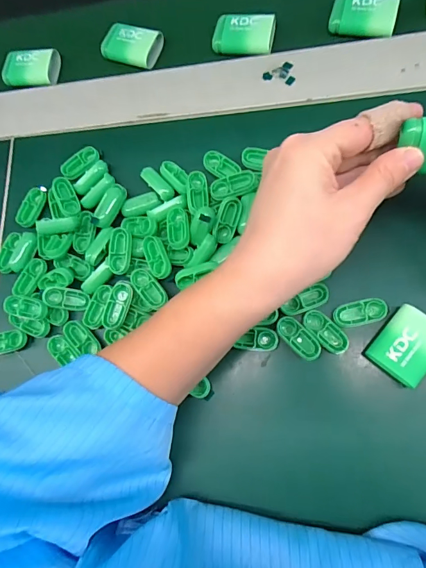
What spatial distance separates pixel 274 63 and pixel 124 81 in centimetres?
13.1

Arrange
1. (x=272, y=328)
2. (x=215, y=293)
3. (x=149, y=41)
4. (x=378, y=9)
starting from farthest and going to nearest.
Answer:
(x=149, y=41)
(x=378, y=9)
(x=272, y=328)
(x=215, y=293)

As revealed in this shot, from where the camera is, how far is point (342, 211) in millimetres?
194

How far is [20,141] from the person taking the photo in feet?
1.151

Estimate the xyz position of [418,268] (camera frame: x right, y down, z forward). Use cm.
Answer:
(14.5, -1.1, 27.7)

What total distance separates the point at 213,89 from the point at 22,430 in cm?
28.8

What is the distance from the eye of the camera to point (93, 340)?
292mm

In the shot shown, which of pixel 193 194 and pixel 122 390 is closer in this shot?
pixel 122 390

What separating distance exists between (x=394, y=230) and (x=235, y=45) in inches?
8.02

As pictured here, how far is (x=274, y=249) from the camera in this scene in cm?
19.6

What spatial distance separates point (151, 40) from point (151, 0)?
5.1 cm

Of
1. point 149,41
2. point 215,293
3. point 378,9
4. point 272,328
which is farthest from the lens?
point 149,41

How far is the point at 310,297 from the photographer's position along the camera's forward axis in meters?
0.270

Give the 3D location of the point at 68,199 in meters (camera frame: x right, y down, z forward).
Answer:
(-0.114, -0.067, 0.306)

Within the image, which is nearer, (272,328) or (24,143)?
(272,328)

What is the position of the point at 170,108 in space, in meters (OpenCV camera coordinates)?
(-0.037, -0.152, 0.331)

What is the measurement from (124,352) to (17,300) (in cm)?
12.7

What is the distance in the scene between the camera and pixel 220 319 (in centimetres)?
20.3

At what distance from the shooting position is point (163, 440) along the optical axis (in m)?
0.231

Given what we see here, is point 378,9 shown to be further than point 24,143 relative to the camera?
No

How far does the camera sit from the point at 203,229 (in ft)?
0.911

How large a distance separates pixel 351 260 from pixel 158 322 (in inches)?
5.81

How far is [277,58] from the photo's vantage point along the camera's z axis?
319 mm
